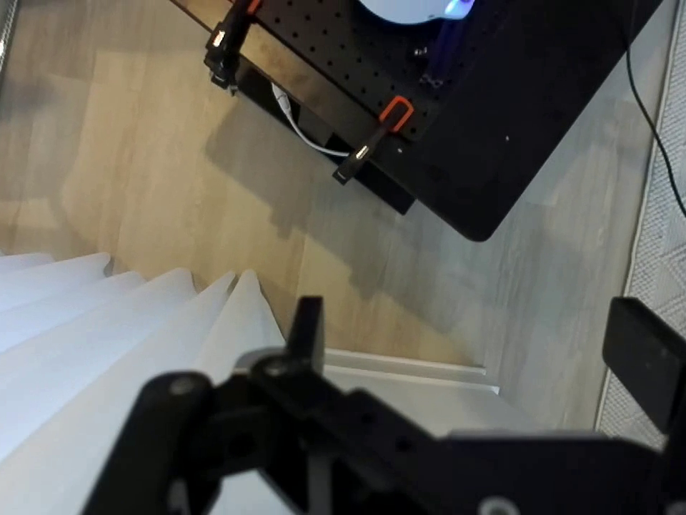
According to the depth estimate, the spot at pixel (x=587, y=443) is 9.3 cm from the camera.
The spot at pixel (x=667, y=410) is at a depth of 12.5 cm.
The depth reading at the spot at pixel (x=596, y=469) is 8.6 cm.
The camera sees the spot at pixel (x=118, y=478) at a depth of 8.5 cm.
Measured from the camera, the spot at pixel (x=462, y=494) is 7.1 cm away.
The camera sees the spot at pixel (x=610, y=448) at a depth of 9.1 cm.
